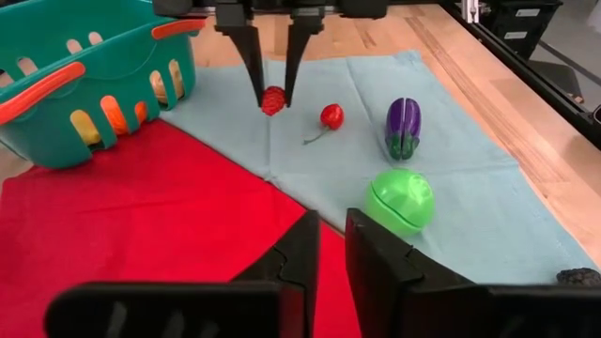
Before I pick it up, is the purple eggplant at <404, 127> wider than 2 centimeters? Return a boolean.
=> true
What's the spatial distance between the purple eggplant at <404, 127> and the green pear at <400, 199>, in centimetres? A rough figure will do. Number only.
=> 10
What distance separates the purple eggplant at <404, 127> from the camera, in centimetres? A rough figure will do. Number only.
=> 28
